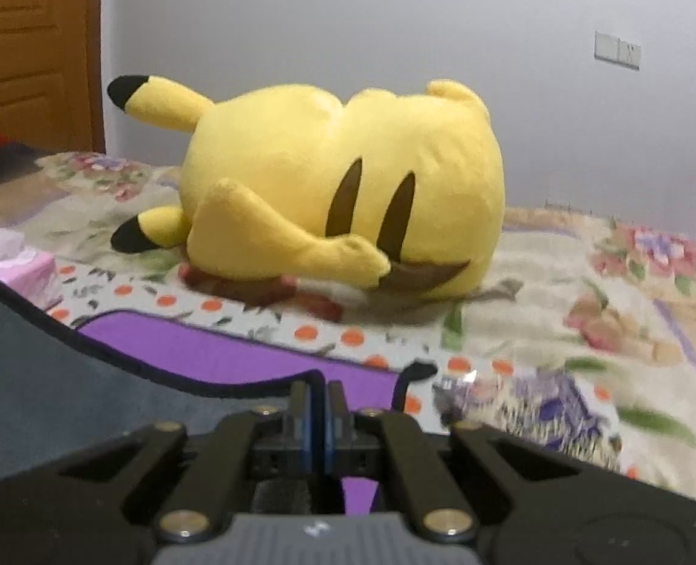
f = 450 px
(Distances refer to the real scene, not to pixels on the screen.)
line length pixel x=440, y=148 to pixel x=593, y=162:
48.3 inches
pixel x=440, y=148 range from camera:
16.9 inches
pixel x=690, y=213 z-depth:
51.1 inches
depth reading for pixel x=212, y=23:
56.8 inches
3D dist pixel x=212, y=23 to pixel x=249, y=327:
59.7 inches
closest to lens, pixel x=593, y=162 or pixel x=265, y=339:
Pixel x=265, y=339
distance between pixel x=265, y=339 and pixel x=443, y=266:
7.7 inches
